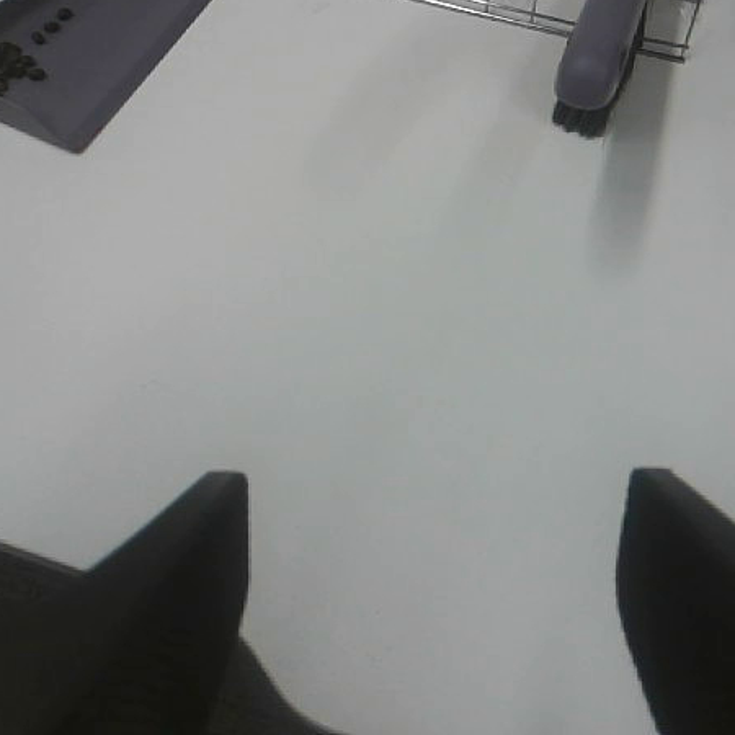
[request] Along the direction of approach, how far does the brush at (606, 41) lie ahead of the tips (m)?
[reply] Still 0.325 meters.
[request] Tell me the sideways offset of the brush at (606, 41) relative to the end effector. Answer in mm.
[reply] 92 millimeters right, approximately.
